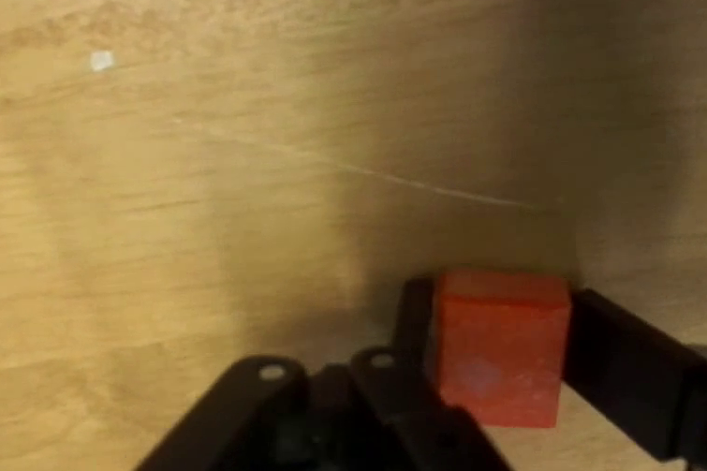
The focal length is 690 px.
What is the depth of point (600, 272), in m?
0.16
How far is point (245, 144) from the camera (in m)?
0.15
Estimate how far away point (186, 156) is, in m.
0.16
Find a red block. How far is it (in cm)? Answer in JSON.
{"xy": [501, 310], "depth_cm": 14.5}
